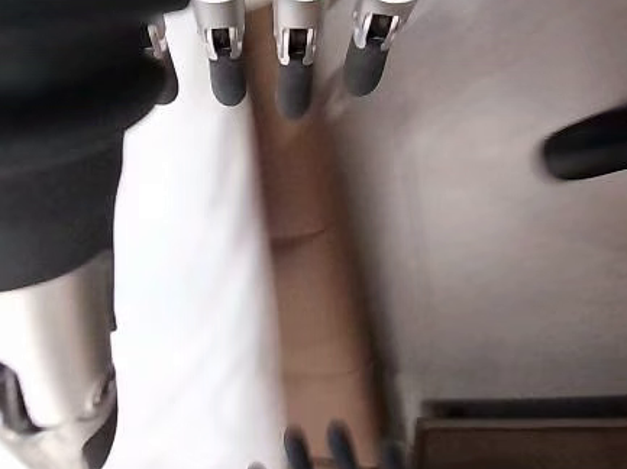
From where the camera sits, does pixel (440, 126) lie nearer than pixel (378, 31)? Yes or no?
No

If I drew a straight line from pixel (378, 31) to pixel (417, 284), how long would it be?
~0.676 m

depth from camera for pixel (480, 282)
~0.771 m

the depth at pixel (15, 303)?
~0.099 m

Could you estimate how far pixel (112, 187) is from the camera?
~0.100 m

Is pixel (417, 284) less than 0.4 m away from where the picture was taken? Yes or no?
No

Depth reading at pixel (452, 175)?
~0.728 m

